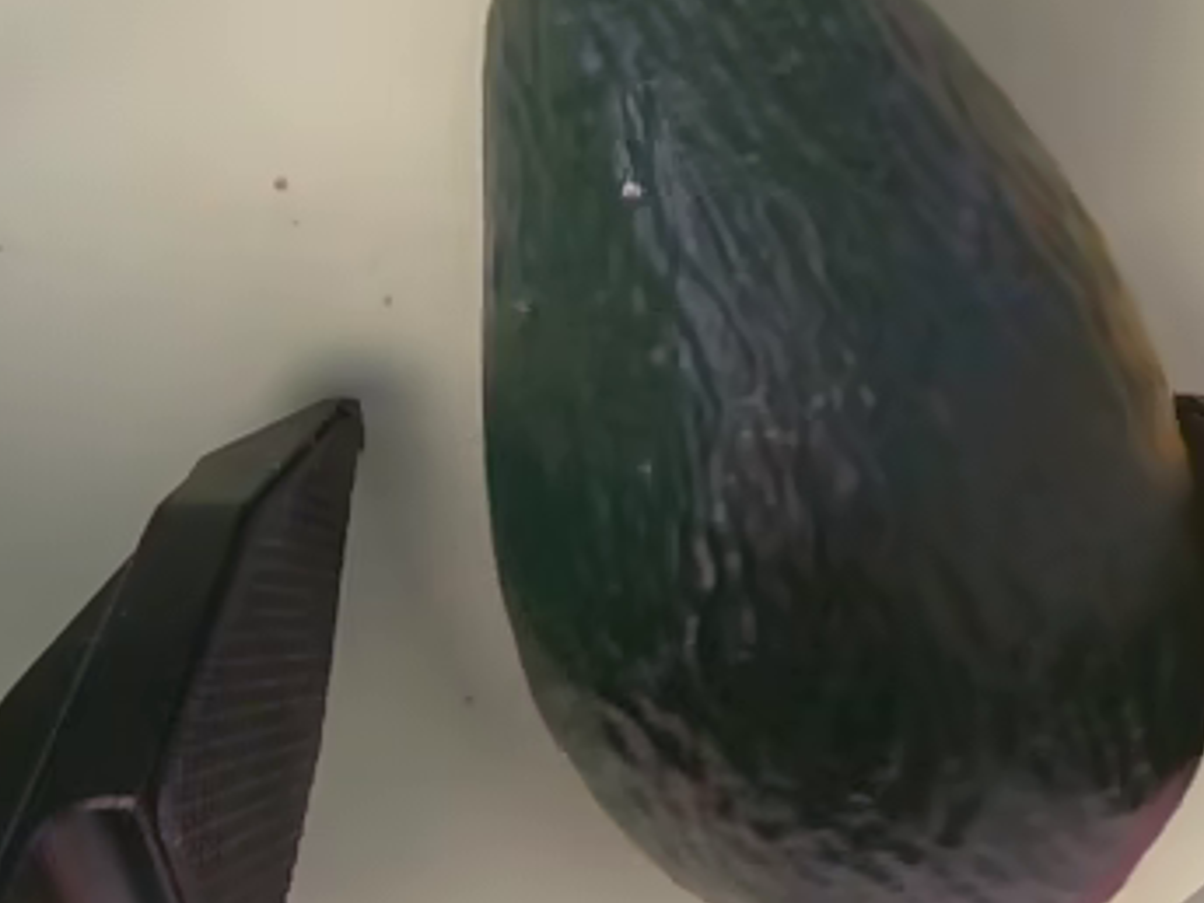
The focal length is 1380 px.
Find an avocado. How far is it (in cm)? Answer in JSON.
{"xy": [848, 558], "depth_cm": 9.5}
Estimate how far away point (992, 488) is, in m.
0.096
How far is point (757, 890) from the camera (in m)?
0.105
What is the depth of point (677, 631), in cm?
9.8
